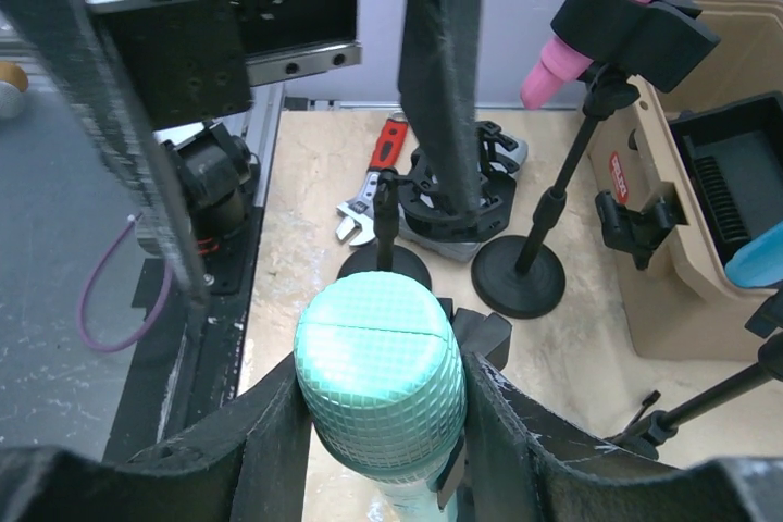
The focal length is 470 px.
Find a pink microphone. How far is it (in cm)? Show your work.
Location: (559, 67)
Opposite edges: (522, 100), (573, 49)
Size in pixels = sqrt((573 - 522)^2 + (100 - 49)^2) = 72 px
Actual size ≈ 4.9 cm
Depth = focal length * actual size / size in pixels = 470 * 4.9 / 72 = 32.0 cm
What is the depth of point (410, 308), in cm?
11.3
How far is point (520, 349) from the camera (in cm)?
51.4
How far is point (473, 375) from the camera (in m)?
0.12
